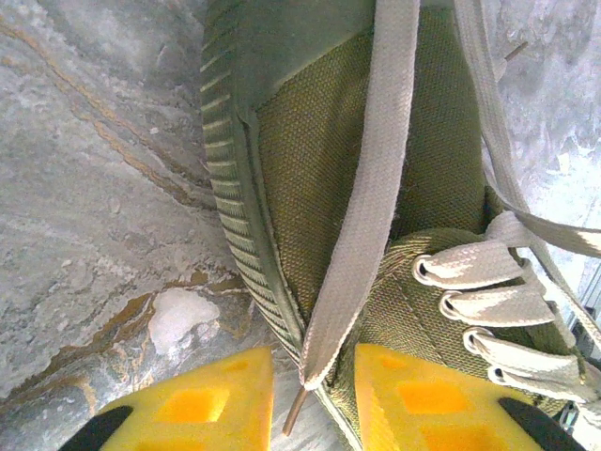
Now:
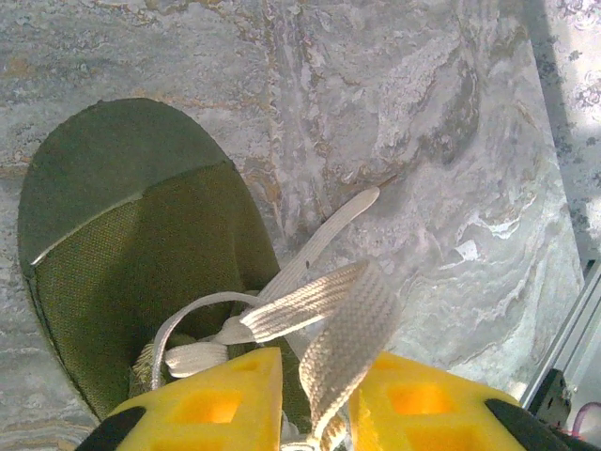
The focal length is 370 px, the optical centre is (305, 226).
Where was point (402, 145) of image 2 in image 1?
[547, 23]
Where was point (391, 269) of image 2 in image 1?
[520, 154]
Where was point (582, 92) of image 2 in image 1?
out of view
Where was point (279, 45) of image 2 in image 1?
out of view
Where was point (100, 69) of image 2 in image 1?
out of view
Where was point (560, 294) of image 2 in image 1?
out of view
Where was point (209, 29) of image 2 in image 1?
out of view
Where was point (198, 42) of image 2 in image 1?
out of view
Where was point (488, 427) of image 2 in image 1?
on the gripper
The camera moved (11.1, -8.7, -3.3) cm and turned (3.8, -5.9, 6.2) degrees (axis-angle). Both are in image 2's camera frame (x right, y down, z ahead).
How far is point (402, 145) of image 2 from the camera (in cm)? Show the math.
Same point in image 1: (547, 23)
Lens distortion: small
Without the rotation = (547, 23) rotated by (-3.8, 5.9, -6.2) degrees = (571, 13)
Disparity in x = 571 − 402 = 169 px
Pixels from centre = 571 − 305 = 266 px
Depth = (focal length × move right − pixels from centre × move ahead) ÷ disparity = (370 × 11.1 − 266 × (-3.3)) ÷ 169 = (4107 − (-877.8)) ÷ 169 = 4984.8 ÷ 169 = 29.5 cm
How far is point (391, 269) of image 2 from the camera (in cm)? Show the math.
Same point in image 1: (520, 154)
Lens distortion: small
Without the rotation = (520, 154) rotated by (-3.8, 5.9, -6.2) degrees = (562, 149)
Disparity in x = 562 − 391 = 171 px
Pixels from centre = 562 − 305 = 257 px
Depth = (focal length × move right − pixels from centre × move ahead) ÷ disparity = (370 × 11.1 − 257 × (-3.3)) ÷ 171 = (4107 − (-848.1)) ÷ 171 = 4955.1 ÷ 171 = 29.0 cm
